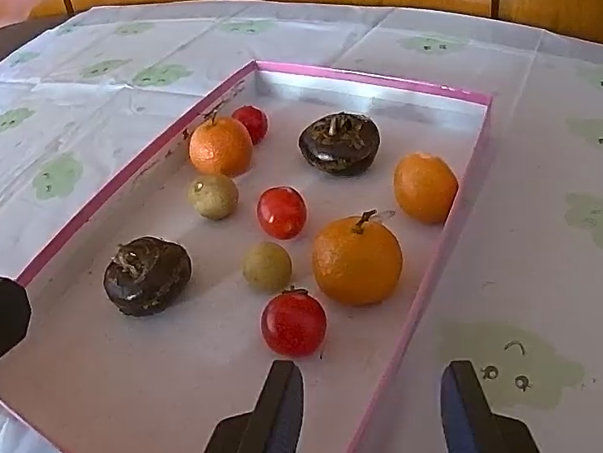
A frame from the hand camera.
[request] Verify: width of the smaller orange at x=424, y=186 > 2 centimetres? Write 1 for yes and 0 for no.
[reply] 1
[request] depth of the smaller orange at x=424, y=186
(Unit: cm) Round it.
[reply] 26 centimetres
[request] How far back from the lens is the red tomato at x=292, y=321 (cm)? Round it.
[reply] 21 centimetres
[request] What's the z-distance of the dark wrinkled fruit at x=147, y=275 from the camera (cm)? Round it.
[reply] 22 centimetres
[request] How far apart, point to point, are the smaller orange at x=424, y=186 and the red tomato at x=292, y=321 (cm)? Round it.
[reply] 10 centimetres
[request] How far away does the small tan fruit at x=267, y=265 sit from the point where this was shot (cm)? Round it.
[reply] 23 centimetres
